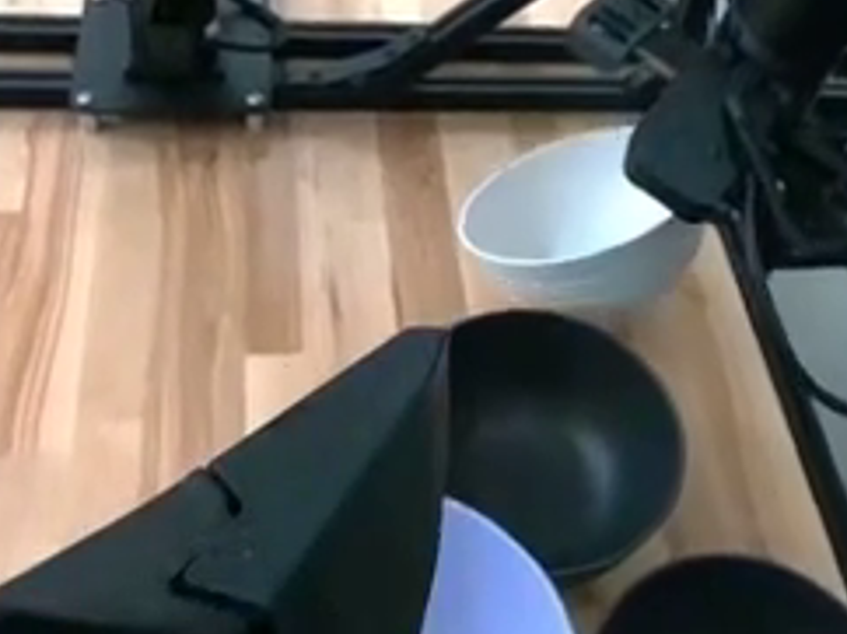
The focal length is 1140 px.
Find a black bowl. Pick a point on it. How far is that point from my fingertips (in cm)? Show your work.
Where the fingertips would meet: pixel (676, 390), depth ≈ 11.0 cm
Black bowl: pixel (568, 450), depth ≈ 62.4 cm
Ahead = object depth - fingertip depth = 62.4 - 11.0 = 51.4 cm
Right of the fingertips ≈ -1.1 cm
Down from the fingertips ≈ 12.3 cm
Straight-line distance = sqrt(ahead^2 + right^2 + down^2) = sqrt(51.4^2 + (-1.1)^2 + 12.3^2) = 52.9 cm
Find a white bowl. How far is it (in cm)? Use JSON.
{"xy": [530, 239], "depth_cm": 70.8}
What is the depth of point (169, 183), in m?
0.739
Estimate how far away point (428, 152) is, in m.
0.805
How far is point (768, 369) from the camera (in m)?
0.730
